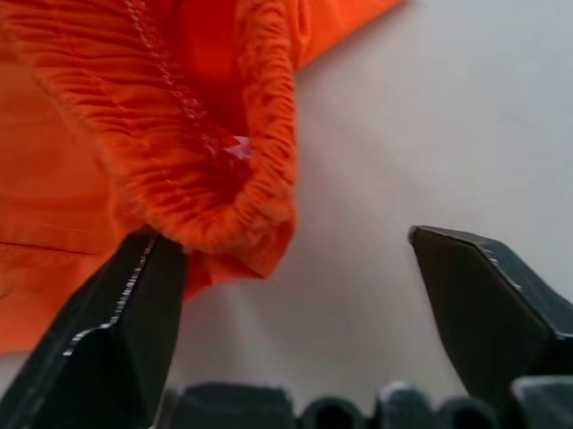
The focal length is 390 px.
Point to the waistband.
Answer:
(222, 168)

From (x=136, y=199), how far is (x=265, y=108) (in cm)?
3.0

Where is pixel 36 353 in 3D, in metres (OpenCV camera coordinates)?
(-0.037, 0.021, 0.055)

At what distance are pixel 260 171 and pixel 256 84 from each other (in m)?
0.019

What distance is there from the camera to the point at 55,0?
7.7cm

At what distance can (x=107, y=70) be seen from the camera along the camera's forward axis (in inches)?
3.15

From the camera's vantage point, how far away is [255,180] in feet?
0.230

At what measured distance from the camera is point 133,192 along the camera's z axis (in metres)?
0.072

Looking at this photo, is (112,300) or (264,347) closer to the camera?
(112,300)

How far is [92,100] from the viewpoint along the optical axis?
7.6cm

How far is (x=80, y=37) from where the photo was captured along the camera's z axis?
0.079m

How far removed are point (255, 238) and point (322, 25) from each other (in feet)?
0.352

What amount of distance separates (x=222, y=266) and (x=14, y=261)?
0.241 ft

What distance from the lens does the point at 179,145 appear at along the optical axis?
8.1cm

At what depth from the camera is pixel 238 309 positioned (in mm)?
119

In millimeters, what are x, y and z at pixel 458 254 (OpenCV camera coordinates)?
(36, 8, 80)

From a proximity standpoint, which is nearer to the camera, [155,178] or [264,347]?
[155,178]

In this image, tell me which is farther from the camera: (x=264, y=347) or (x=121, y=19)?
(x=264, y=347)
